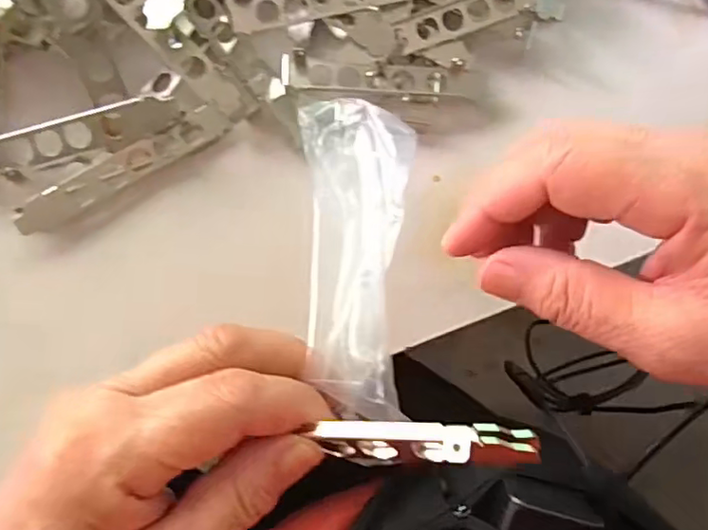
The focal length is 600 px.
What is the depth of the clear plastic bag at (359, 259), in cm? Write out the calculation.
Edges: (355, 98), (355, 419)
Physical span ~ 13.8 cm
Apparent span = 419 - 98 = 321 px
Depth = focal length * physical span / apparent span = 600 * 13.8 / 321 = 25.8 cm
